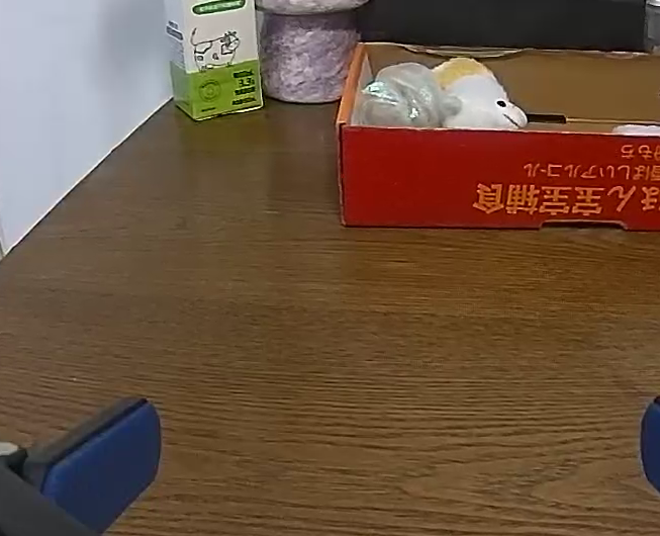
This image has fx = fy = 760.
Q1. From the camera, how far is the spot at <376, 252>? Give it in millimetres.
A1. The spot at <376, 252> sits about 476 millimetres away.

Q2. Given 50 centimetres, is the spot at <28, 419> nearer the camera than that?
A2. Yes

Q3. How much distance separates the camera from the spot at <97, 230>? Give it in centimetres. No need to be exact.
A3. The depth is 51 centimetres.

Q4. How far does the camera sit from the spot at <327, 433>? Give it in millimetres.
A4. Roughly 334 millimetres from the viewpoint.

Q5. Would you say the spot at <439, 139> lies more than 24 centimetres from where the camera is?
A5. Yes

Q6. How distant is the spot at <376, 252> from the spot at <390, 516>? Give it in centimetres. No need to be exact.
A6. Estimated: 22 centimetres.

